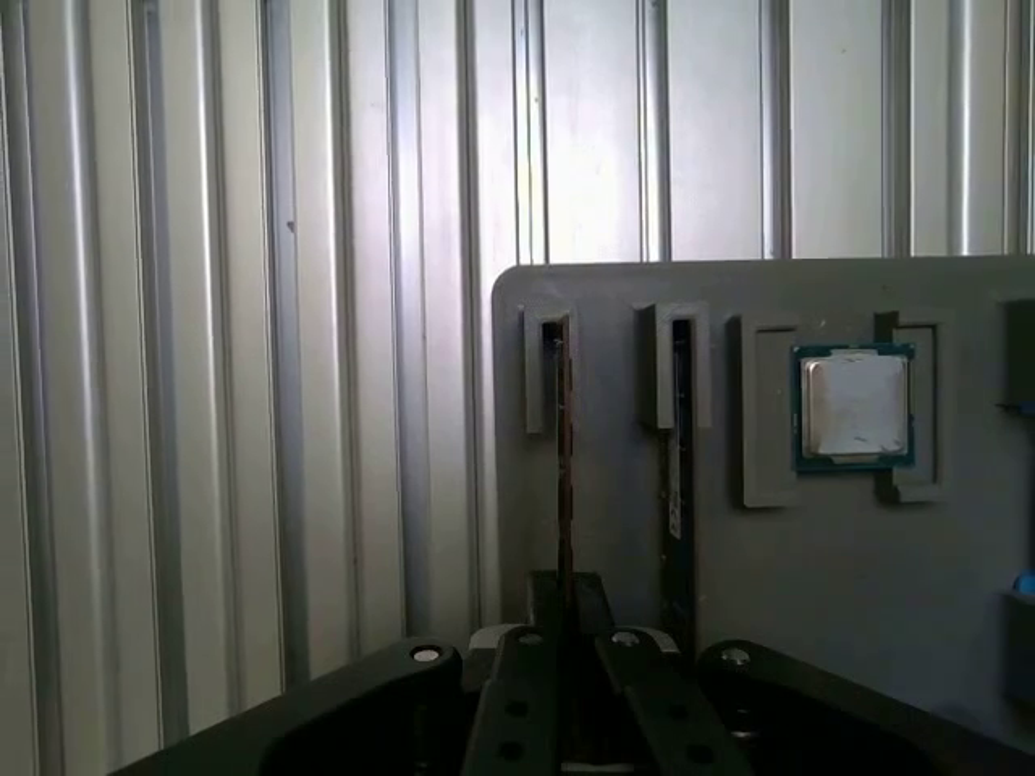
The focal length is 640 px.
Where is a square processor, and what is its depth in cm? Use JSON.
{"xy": [853, 416], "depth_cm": 18.6}
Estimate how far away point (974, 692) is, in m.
0.203
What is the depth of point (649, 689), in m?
0.095
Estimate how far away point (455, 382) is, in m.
0.202
